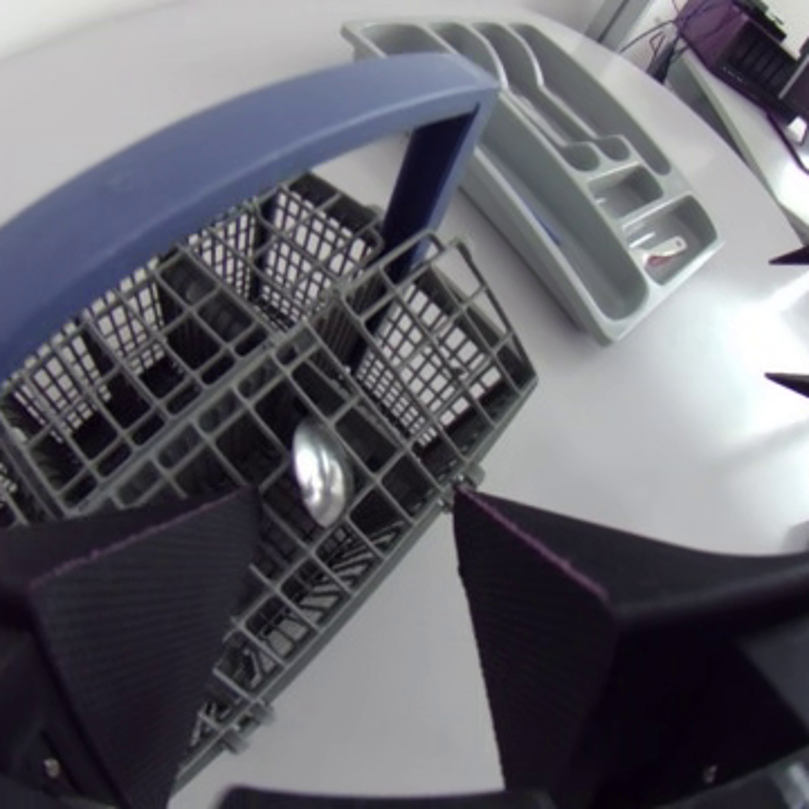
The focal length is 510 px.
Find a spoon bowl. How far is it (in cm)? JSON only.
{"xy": [320, 470], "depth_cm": 14.0}
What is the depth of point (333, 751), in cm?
20.6
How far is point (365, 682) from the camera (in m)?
0.228
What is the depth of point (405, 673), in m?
0.235
